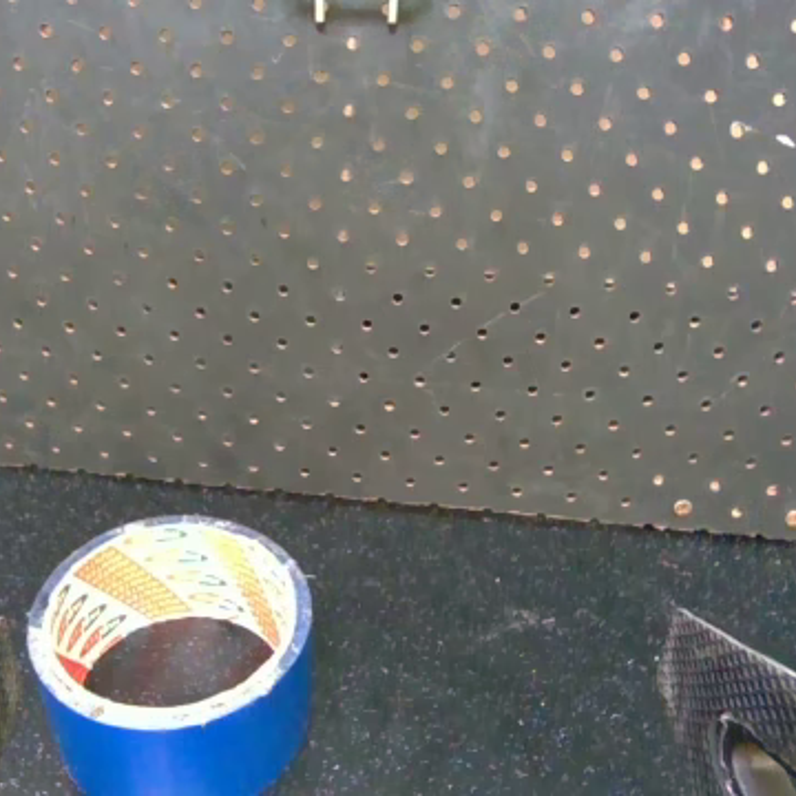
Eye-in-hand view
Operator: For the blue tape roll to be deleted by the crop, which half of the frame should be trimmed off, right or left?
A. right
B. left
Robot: B
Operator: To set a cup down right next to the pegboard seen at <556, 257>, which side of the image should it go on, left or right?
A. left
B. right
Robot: B
